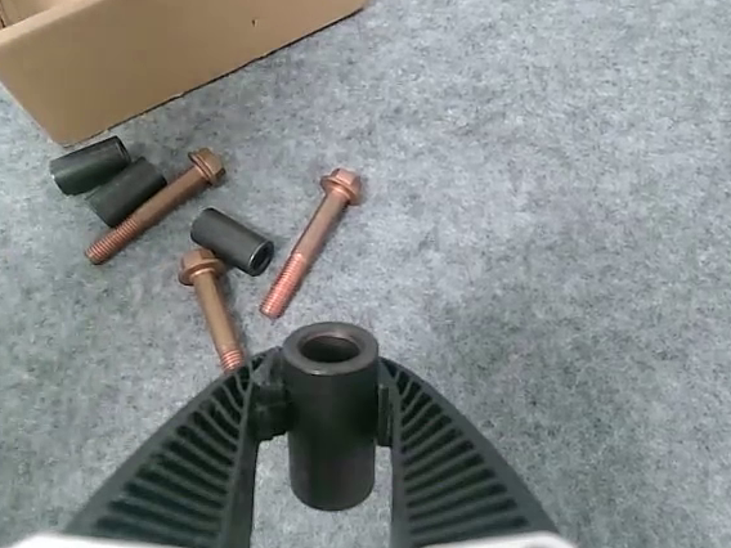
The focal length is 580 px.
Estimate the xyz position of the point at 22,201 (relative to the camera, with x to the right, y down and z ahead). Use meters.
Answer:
(-0.171, -0.036, 0.290)

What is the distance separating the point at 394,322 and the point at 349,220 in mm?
55

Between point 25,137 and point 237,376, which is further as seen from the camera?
point 25,137

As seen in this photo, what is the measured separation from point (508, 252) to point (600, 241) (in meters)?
0.041

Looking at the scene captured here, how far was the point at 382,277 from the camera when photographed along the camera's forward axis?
10.28 inches

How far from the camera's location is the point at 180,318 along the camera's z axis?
0.847 feet

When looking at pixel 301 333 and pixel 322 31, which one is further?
pixel 322 31

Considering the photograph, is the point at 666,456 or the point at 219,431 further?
the point at 666,456

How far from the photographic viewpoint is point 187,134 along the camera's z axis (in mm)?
302

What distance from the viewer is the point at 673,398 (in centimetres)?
23.2

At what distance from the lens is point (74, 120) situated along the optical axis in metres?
0.291

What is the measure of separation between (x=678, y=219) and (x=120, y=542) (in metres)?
0.264

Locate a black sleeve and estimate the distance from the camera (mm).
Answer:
(330, 417), 117 mm

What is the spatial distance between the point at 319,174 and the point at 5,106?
0.596 feet

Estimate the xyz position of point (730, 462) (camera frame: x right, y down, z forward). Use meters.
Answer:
(0.138, 0.072, 0.221)

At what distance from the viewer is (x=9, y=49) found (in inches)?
9.72

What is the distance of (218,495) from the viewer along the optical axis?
0.090 m

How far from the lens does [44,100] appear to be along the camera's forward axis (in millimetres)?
275
